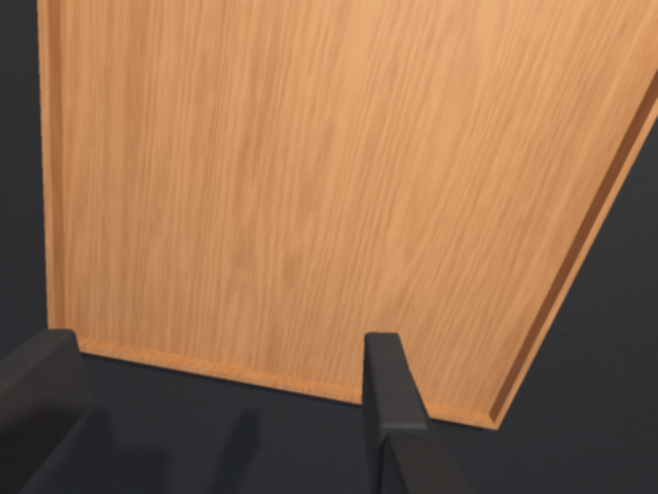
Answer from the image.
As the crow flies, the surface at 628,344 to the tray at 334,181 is 0.194 meters.
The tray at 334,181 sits 0.182 meters from the camera.
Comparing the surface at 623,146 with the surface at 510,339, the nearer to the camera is the surface at 623,146.
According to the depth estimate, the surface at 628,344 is 0.217 meters from the camera.
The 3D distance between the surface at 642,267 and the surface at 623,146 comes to 0.070 meters.
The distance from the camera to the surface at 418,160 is 0.178 meters.
